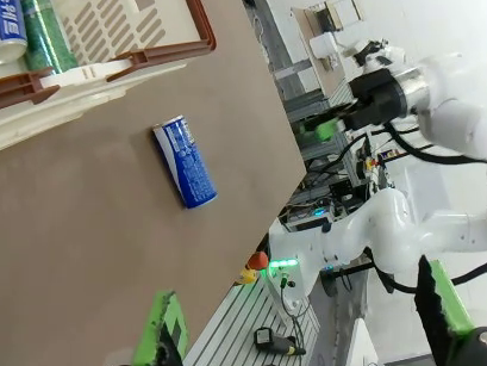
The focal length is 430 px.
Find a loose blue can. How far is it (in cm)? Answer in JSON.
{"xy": [185, 160], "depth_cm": 61.5}
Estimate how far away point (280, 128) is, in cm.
116.1
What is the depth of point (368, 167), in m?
3.078
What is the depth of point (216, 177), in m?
0.772
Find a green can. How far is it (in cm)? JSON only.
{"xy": [49, 32], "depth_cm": 39.9}
